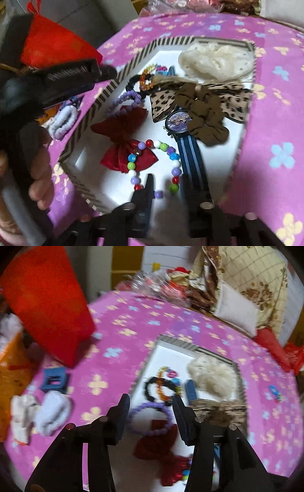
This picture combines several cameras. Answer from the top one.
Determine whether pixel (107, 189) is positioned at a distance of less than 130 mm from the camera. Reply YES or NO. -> NO
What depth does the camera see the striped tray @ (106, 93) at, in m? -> It's about 0.255 m away.
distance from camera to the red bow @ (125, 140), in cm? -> Close to 18.7 cm.
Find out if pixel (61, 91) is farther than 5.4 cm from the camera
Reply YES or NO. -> YES
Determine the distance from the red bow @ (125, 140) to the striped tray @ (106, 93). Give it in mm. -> Looks like 115 mm.
